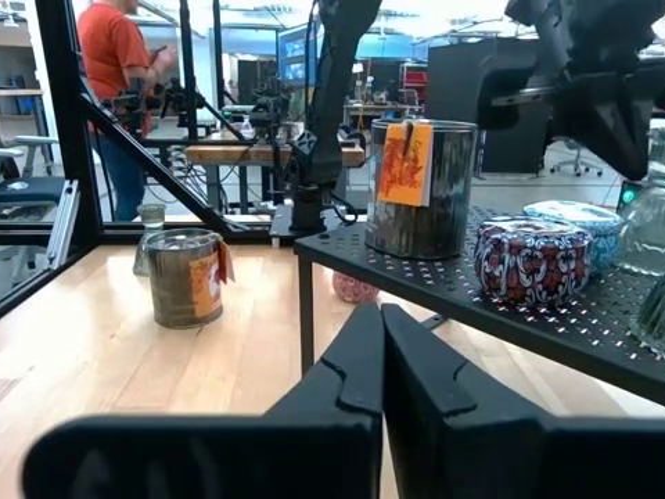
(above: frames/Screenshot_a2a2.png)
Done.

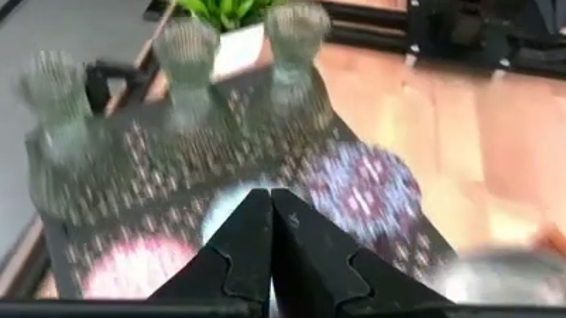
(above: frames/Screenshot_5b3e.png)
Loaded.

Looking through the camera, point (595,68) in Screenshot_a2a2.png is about 32.7 centimetres away.
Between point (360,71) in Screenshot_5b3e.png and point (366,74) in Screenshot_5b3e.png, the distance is 0.8 centimetres.
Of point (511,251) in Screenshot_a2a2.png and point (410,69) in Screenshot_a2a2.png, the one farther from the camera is point (410,69) in Screenshot_a2a2.png.
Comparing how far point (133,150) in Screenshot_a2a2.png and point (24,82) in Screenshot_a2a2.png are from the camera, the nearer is point (133,150) in Screenshot_a2a2.png.
